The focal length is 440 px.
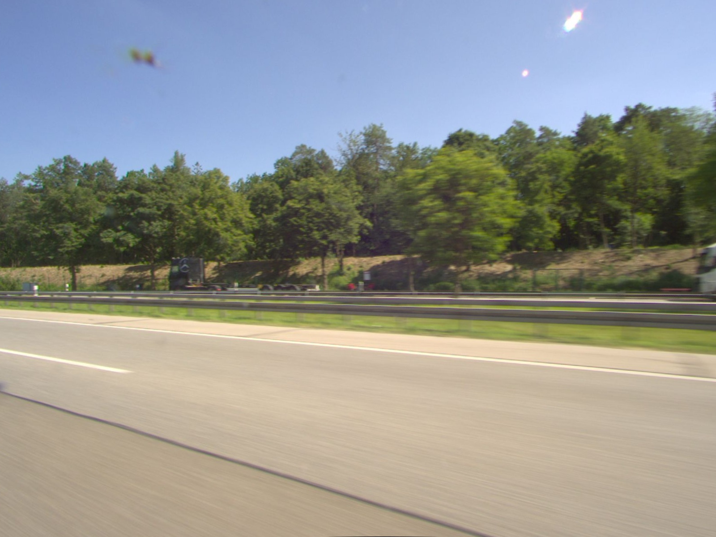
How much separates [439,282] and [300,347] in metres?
38.5

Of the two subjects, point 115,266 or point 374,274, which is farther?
point 115,266

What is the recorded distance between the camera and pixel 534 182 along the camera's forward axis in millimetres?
44753

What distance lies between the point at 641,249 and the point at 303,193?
36.7 meters

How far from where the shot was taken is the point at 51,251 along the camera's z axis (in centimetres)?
5318

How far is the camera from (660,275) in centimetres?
3977

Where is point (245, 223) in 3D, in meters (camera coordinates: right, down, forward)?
(-12.72, -4.85, 50.57)

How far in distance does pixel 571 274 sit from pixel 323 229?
2561 cm

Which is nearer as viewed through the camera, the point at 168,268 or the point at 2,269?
the point at 168,268

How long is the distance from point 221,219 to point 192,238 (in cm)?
350

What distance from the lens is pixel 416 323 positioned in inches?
593

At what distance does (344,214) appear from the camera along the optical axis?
4579cm

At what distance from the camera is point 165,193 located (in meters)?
52.7

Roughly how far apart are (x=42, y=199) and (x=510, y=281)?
176 feet

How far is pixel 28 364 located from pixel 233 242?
41.4 m

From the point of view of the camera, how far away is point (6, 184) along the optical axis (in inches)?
3286

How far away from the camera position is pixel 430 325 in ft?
48.9

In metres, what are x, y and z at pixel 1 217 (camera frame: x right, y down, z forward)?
(-64.29, -8.77, 83.04)

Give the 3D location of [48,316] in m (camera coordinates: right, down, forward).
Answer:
(-12.94, 1.94, 19.08)

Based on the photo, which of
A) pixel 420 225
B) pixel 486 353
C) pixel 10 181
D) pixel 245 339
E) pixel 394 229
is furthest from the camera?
pixel 10 181

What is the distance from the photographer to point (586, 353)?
28.3ft

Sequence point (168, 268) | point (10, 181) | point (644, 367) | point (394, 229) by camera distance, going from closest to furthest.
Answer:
point (644, 367) < point (394, 229) < point (168, 268) < point (10, 181)

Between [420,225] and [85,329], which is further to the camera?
[420,225]
